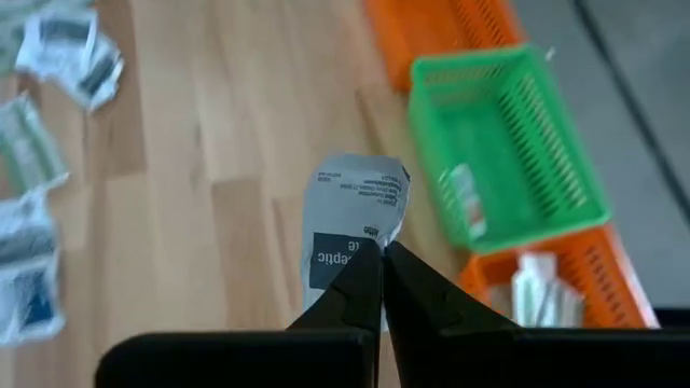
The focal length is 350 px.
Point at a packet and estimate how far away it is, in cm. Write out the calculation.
Location: (358, 188)
Endpoints: (303, 230), (394, 236)
Size in the image = sqrt((394 - 303)**2 + (236 - 230)**2) = 91 px
Real size ~ 3.0 cm
Depth = focal length * real size / size in the image = 350 * 3.0 / 91 = 11.5 cm
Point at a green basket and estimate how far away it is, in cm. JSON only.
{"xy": [515, 190], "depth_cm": 30.8}
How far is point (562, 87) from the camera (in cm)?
148.1
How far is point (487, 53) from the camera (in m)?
0.279
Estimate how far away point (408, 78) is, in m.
0.314
